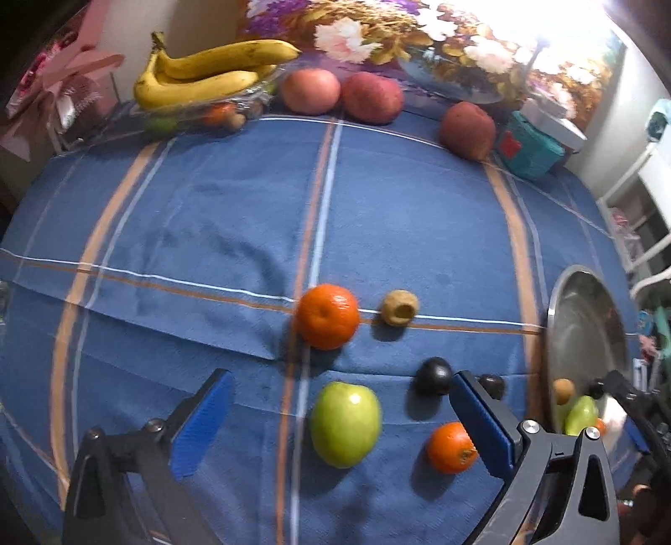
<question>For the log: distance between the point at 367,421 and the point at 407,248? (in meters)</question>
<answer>0.13 m or so.</answer>
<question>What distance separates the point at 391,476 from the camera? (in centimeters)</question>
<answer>Maybe 14 cm.</answer>
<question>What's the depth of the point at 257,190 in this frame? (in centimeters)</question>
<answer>It's roughly 20 cm from the lens.</answer>
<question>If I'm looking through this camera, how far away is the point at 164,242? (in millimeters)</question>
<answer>About 174 mm.</answer>
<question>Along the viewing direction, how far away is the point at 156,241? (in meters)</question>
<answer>About 0.17 m from the camera.</answer>
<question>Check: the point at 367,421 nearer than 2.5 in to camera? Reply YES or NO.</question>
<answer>NO</answer>
